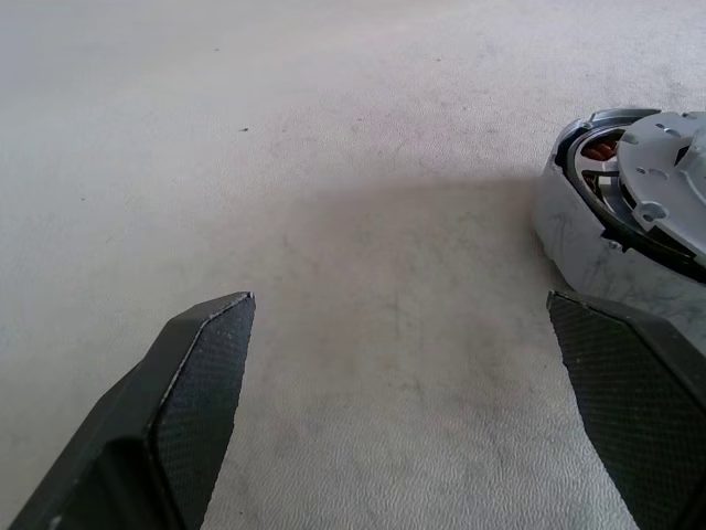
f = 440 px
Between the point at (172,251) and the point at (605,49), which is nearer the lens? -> The point at (172,251)
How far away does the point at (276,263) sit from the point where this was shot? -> 14.1 centimetres
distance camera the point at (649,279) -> 10.2 centimetres
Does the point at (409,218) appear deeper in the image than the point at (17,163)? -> No
